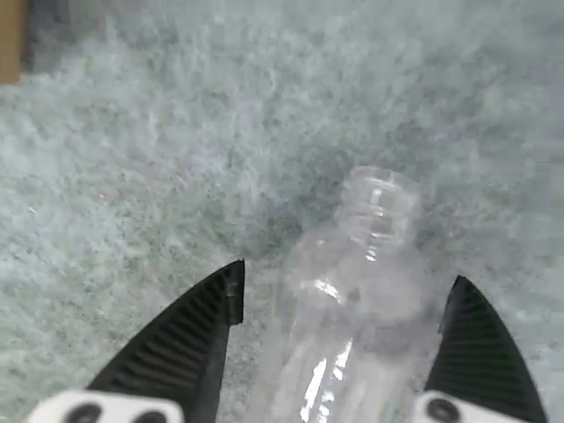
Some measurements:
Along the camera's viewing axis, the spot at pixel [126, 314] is 140 mm out.
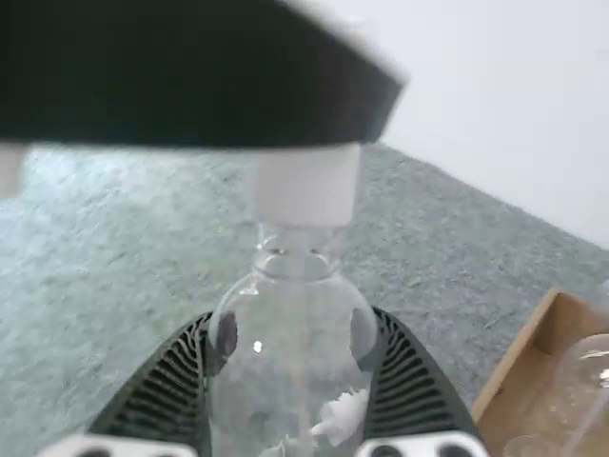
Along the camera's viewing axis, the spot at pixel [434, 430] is 82 mm out.
